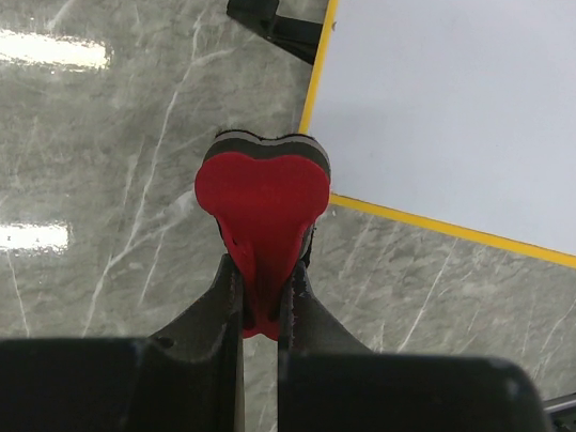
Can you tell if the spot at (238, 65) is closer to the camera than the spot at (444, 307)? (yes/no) yes
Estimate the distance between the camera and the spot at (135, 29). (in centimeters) 25.5 cm
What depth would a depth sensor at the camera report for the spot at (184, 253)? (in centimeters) 30.4 cm
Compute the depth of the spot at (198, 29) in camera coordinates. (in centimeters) 26.9 cm
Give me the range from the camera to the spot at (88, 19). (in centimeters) 24.5 cm
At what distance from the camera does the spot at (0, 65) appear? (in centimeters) 23.5 cm
